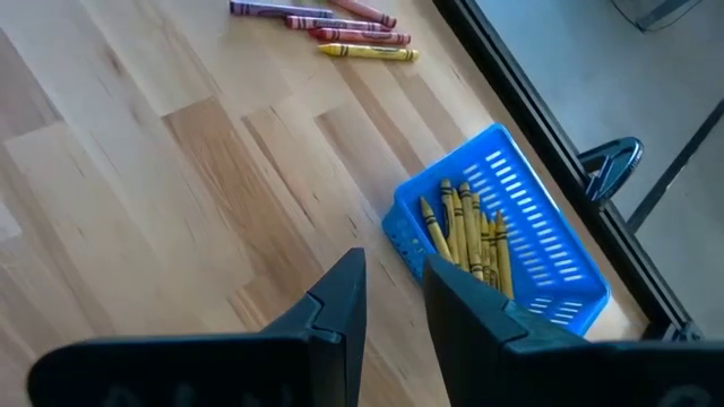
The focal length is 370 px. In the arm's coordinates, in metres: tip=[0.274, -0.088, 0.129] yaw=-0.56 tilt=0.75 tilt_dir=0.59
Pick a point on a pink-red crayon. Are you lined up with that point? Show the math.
Pink-red crayon: pixel (300, 23)
Where the gripper would land if lowered straight down: (306, 295)
Error right in the image ≈ -0.019 m
Error up in the image ≈ 0.205 m
Image right, in the arm's axes = (cos(yaw), sin(yaw)) = (cos(-0.56), sin(-0.56)) = (0.847, -0.531)
Image up, in the arm's axes = (-sin(yaw), cos(yaw)) = (0.531, 0.847)
Move = error right * image right + error up * image up = -0.019 * (0.847, -0.531) + 0.205 * (0.531, 0.847) = (0.093, 0.184) m
Target = tip + move = (0.274, -0.088) + (0.093, 0.184) = (0.367, 0.096) m
Length of the move = sqrt(0.093^2 + 0.184^2) = 0.206 m
Lined up (within 0.02 m)? 0.206 >= 0.02, so no
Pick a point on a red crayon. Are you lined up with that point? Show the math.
Red crayon: pixel (380, 17)
Where the gripper would land if lowered straight down: (306, 295)
Error right in the image ≈ 0.050 m
Error up in the image ≈ 0.237 m
Image right, in the arm's axes = (cos(yaw), sin(yaw)) = (cos(-0.56), sin(-0.56)) = (0.847, -0.531)
Image up, in the arm's axes = (-sin(yaw), cos(yaw)) = (0.531, 0.847)
Move = error right * image right + error up * image up = 0.050 * (0.847, -0.531) + 0.237 * (0.531, 0.847) = (0.168, 0.174) m
Target = tip + move = (0.274, -0.088) + (0.168, 0.174) = (0.442, 0.086) m
Length of the move = sqrt(0.168^2 + 0.174^2) = 0.242 m
Lined up (within 0.02 m)? 0.242 >= 0.02, so no
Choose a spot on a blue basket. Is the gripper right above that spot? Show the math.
Blue basket: pixel (559, 283)
Where the gripper would land if lowered straight down: (306, 295)
Error right in the image ≈ 0.197 m
Error up in the image ≈ 0.013 m
Image right, in the arm's axes = (cos(yaw), sin(yaw)) = (cos(-0.56), sin(-0.56)) = (0.847, -0.531)
Image up, in the arm's axes = (-sin(yaw), cos(yaw)) = (0.531, 0.847)
Move = error right * image right + error up * image up = 0.197 * (0.847, -0.531) + 0.013 * (0.531, 0.847) = (0.174, -0.094) m
Target = tip + move = (0.274, -0.088) + (0.174, -0.094) = (0.448, -0.182) m
Length of the move = sqrt(0.174^2 + (-0.094)^2) = 0.198 m
Lined up (within 0.02 m)? 0.198 >= 0.02, so no
